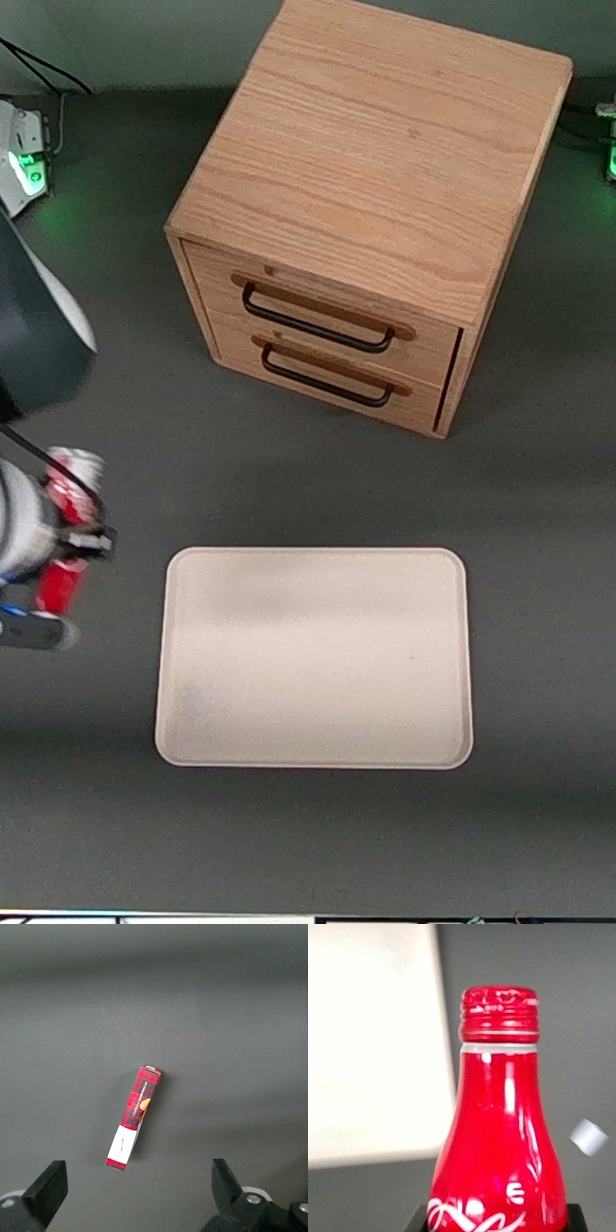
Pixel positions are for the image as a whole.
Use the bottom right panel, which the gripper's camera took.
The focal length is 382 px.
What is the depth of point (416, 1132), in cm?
38.0
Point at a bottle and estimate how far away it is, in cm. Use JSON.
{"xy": [497, 1181], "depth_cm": 11.9}
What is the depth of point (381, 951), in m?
0.339
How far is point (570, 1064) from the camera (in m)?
0.376
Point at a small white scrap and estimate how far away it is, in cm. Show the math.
Pixel: (588, 1137)
Edges: (578, 1147), (599, 1126)
Apparent span = sqrt((599 - 578)^2 + (1147 - 1126)^2) = 30 px
Real span: about 3.1 cm
Distance = focal length * real span / apparent span = 382 * 3.1 / 30 = 39.5 cm
